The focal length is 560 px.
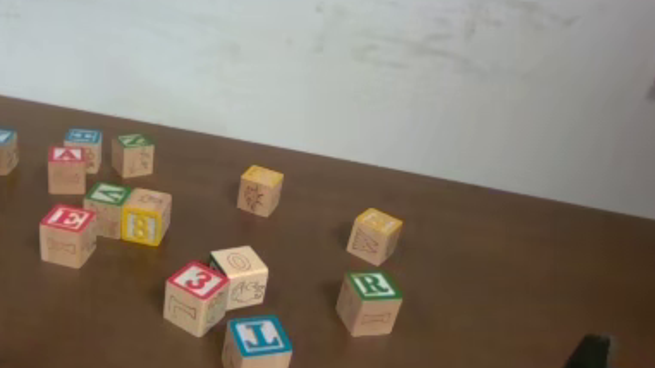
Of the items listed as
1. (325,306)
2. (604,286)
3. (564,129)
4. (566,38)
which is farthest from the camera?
(564,129)

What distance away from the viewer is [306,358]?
0.349 meters

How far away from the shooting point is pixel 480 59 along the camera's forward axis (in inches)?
23.32

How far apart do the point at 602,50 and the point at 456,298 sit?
0.306 m

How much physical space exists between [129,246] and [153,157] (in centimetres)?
16.2

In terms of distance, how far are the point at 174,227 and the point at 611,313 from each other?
14.04 inches

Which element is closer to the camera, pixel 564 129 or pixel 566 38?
pixel 566 38

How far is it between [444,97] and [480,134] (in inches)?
2.34

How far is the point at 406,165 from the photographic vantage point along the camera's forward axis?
646 mm

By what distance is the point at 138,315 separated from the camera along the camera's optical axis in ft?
1.131

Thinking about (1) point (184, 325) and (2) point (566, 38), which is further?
(2) point (566, 38)

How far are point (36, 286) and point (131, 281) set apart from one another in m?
0.063

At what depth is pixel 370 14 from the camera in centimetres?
56.9

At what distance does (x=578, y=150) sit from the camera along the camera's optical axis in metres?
0.638

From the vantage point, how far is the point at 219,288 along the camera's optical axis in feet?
1.112

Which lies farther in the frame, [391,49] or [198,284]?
[391,49]

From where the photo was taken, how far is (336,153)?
25.13 inches

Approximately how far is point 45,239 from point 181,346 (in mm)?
126

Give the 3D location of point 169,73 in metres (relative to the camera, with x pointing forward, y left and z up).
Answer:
(0.594, 0.173, 0.121)

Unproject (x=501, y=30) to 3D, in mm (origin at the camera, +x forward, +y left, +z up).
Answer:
(579, -165, 149)

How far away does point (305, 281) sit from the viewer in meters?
0.422

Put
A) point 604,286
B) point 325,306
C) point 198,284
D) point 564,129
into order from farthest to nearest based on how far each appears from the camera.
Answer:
1. point 564,129
2. point 604,286
3. point 325,306
4. point 198,284

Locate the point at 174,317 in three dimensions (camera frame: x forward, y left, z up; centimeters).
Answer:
(34.2, 9.7, -8.5)
